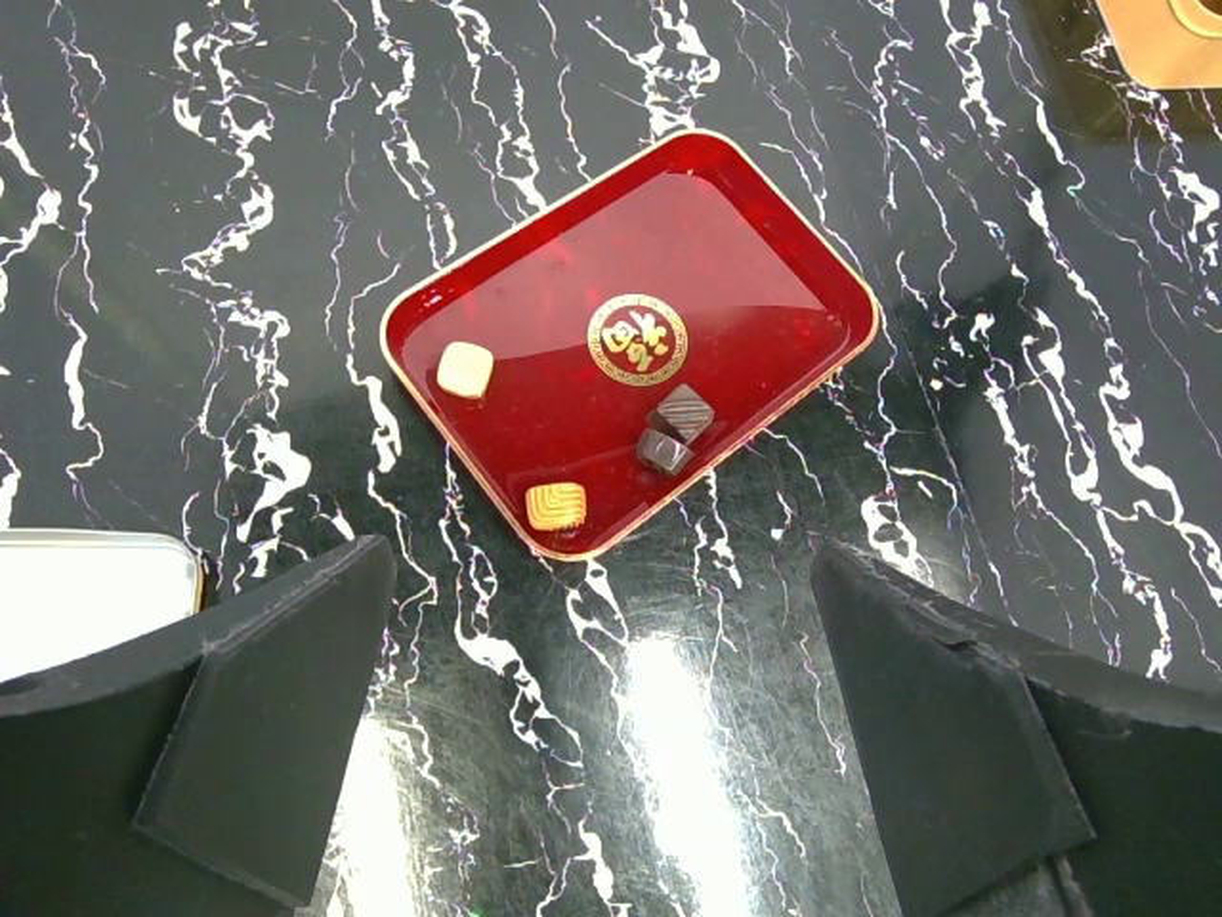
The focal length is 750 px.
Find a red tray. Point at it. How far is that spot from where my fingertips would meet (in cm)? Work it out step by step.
Where the fingertips would meet: at (604, 562), depth ≈ 14.9 cm
Red tray: at (764, 239), depth ≈ 43.9 cm
Forward = object depth - fingertip depth = 43.9 - 14.9 = 29.0 cm
Right of the fingertips ≈ 9.1 cm
Down from the fingertips ≈ -15.3 cm
Distance = sqrt(forward^2 + right^2 + down^2) = sqrt(29.0^2 + 9.1^2 + (-15.3)^2) = 34.0 cm
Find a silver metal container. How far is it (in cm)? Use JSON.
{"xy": [77, 593], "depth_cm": 33.4}
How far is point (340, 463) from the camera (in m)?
0.371
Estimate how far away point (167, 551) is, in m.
0.340
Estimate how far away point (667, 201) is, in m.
0.439
